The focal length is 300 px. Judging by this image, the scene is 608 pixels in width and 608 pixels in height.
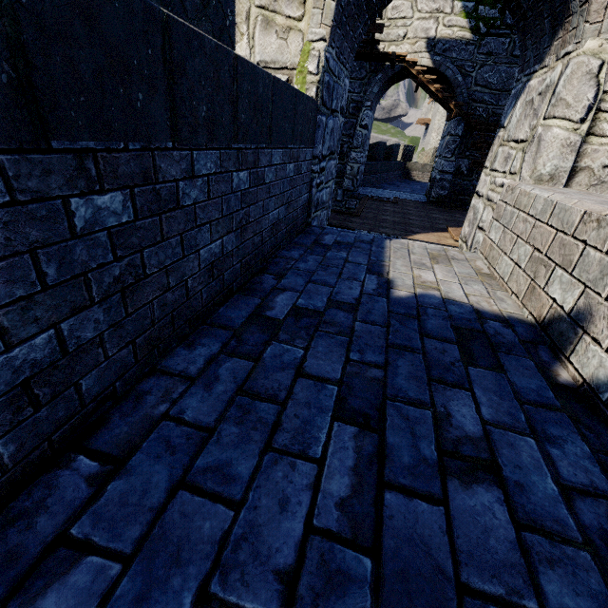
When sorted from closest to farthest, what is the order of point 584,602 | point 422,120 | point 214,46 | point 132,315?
point 584,602
point 132,315
point 214,46
point 422,120

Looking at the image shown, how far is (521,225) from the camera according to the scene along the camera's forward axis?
132 inches

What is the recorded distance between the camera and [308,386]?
5.82 ft

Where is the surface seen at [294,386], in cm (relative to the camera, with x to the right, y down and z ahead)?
(-5, 48, 177)

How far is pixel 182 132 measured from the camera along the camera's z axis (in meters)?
1.63

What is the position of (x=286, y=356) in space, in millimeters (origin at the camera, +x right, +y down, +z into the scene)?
(-114, 343, 1980)

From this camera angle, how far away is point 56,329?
118 cm

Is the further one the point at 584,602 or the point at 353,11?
the point at 353,11

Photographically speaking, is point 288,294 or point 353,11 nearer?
point 288,294

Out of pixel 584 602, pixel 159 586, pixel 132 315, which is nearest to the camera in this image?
pixel 159 586

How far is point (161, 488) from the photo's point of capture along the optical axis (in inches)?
46.9

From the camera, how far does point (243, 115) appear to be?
7.29 feet

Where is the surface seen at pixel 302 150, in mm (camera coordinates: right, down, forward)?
(-18, -1944, 3852)

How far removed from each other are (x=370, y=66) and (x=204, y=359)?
39.8ft

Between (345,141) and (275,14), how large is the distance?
8107 millimetres

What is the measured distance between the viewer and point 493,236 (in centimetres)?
406

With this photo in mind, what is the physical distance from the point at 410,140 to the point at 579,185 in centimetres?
6897

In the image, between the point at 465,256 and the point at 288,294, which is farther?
the point at 465,256

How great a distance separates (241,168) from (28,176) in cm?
159

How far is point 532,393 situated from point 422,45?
39.2 ft

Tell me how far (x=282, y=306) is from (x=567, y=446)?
1.98m

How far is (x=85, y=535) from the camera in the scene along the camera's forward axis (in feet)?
3.41

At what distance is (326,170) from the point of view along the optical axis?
538cm
